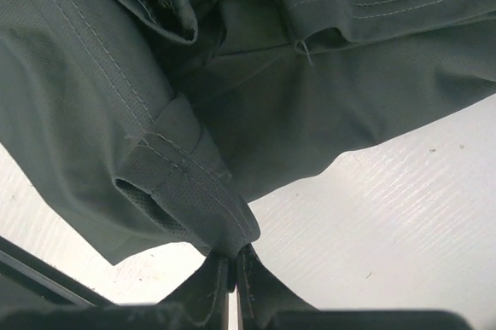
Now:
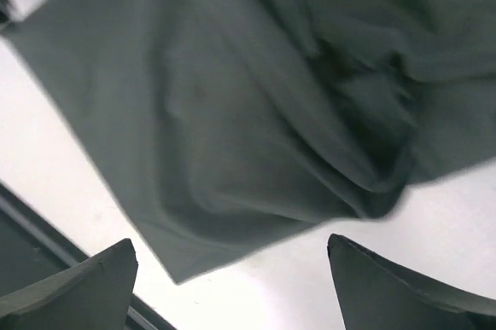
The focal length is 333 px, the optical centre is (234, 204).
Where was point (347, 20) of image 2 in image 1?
out of view
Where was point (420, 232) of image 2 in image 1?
[362, 192]
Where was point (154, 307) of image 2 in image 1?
[93, 288]
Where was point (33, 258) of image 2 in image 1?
out of view
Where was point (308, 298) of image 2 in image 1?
hidden
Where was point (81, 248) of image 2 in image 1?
out of view
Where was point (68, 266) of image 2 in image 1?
out of view
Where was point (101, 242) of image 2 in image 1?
[21, 225]
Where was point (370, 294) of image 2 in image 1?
on the gripper
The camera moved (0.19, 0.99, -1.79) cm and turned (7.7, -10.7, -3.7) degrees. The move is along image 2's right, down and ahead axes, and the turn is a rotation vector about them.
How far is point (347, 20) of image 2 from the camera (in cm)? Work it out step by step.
Same point in image 1: out of view, so can't triangulate
Depth by eye ≈ 19.9 cm
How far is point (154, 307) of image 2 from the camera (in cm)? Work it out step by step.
Same point in image 1: (93, 288)
Lens distortion: small
Without the rotation = (93, 288) rotated by (-7.7, 10.7, 3.7) degrees = (151, 324)
Parallax in y = 324 − 307 = 17 px
Pixels from centre = 324 − 204 = 120 px
Depth = (focal length × move down − pixels from centre × move ahead) ÷ parallax = (333 × 0.99 − 120 × (-1.79)) ÷ 17 = (329.67 − (-214.8)) ÷ 17 = 544.47 ÷ 17 = 32.0 cm
